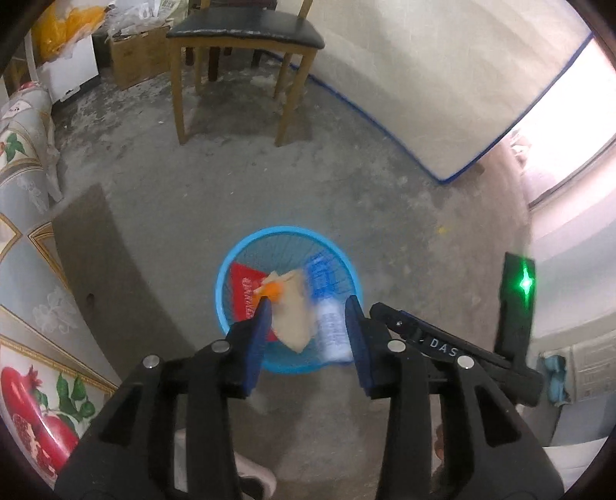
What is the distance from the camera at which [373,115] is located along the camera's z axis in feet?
3.308

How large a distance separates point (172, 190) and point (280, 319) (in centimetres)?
48.8

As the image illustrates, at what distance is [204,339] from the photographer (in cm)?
48.9

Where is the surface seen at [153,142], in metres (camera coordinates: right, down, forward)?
(-0.544, -0.359, 0.635)

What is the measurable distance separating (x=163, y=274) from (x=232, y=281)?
0.276 meters

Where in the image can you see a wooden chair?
(242, 39)

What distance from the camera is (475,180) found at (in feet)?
4.009

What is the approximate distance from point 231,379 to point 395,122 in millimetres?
1176

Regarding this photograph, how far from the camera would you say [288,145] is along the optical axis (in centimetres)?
79.9

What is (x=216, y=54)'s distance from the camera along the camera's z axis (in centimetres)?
72.7

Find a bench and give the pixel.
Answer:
[23,215]

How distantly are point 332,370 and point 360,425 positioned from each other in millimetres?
199

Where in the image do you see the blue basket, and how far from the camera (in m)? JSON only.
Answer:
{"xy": [224, 270], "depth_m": 0.356}

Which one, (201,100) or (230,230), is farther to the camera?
(201,100)

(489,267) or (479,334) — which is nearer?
(479,334)

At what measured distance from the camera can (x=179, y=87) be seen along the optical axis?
1.569ft

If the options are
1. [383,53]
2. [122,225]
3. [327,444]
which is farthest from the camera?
[383,53]

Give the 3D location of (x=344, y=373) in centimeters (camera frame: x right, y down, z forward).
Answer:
(9.4, 34.0, 55.7)

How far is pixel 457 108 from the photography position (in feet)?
2.387

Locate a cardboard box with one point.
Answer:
(139, 53)

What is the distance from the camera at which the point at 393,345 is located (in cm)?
7.7
